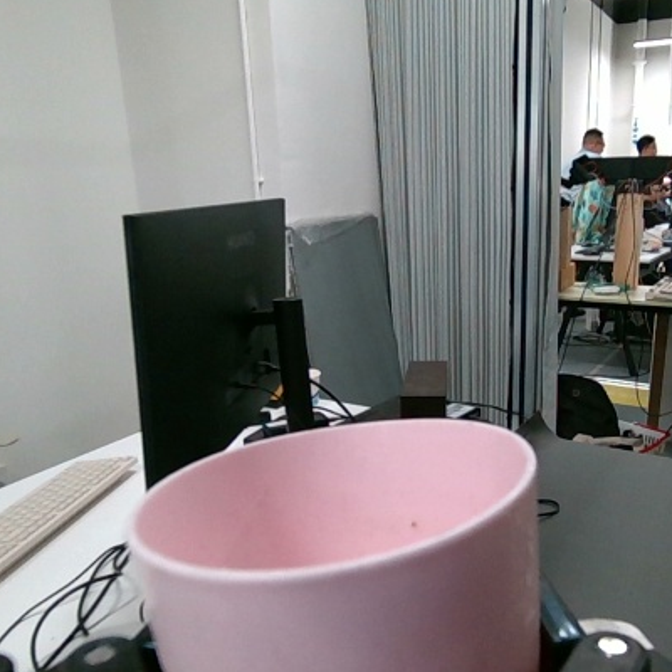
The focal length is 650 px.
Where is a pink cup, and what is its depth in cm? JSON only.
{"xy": [338, 575], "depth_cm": 8.8}
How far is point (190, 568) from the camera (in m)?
0.092
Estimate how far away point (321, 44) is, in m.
2.254
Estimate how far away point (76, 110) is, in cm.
229.0
